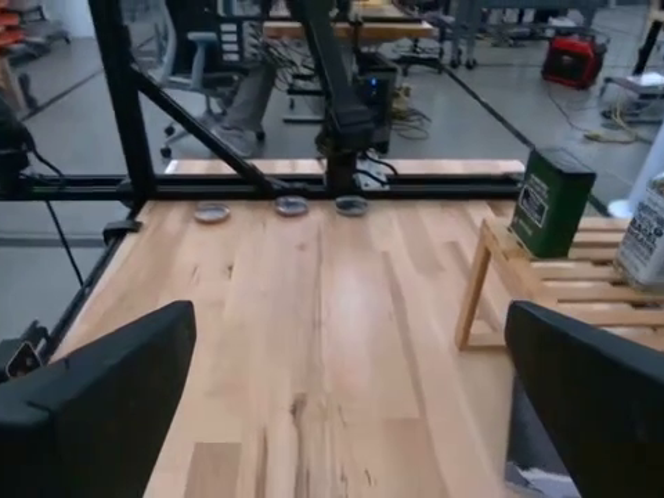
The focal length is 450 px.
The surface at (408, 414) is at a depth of 45.9 centimeters.
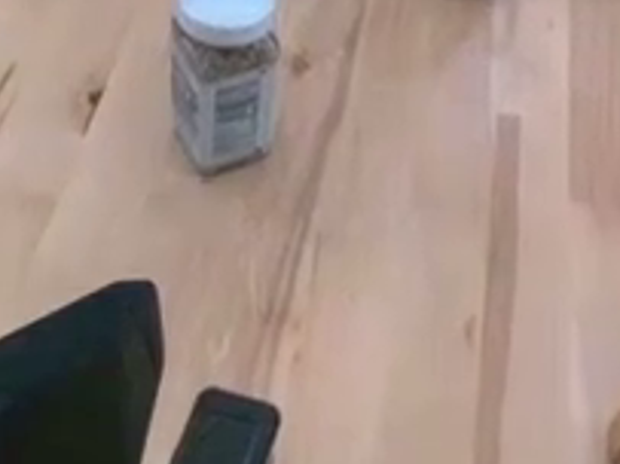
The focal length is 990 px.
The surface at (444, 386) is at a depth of 46.9 centimeters.
